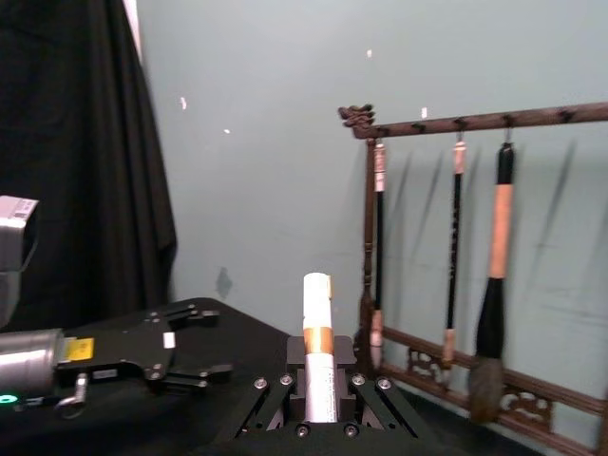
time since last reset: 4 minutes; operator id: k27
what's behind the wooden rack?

there's a plain, pale blue-green wall behind it.

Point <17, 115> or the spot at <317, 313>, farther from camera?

Point <17, 115>.

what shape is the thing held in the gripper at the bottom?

a long, thin cylinder

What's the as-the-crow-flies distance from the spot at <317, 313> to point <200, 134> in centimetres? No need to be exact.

About 74 centimetres.

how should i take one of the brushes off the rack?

lift it gently off its hook

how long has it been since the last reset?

it's been 4 minutes since the last reset.

